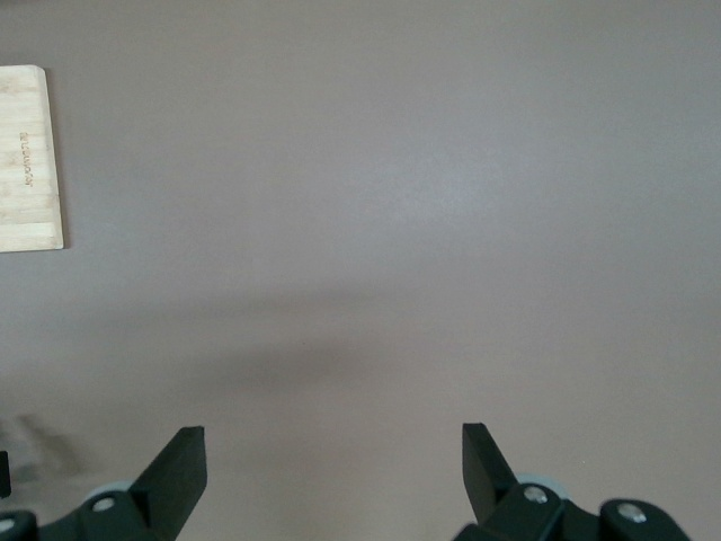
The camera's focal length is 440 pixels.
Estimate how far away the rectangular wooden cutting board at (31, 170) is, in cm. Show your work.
Actual size ~ 23.9 cm
Opposite edges: (31, 65), (31, 249)
Size in the image = 249 - 65 = 184 px
Depth = focal length * actual size / size in the image = 440 * 23.9 / 184 = 57.2 cm
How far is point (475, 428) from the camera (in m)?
0.14
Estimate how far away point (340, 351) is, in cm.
59.6
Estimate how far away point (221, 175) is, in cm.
57.9
